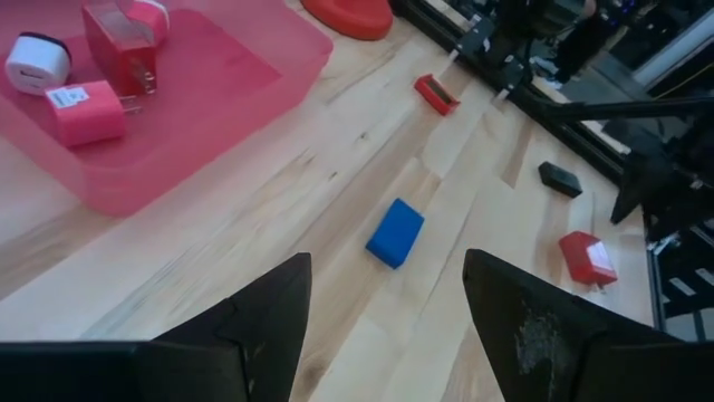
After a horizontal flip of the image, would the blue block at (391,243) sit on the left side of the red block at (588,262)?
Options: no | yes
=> no
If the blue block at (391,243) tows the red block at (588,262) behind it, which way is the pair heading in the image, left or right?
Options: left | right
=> left
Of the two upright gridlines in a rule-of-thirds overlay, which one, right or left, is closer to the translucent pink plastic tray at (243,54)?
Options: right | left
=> left
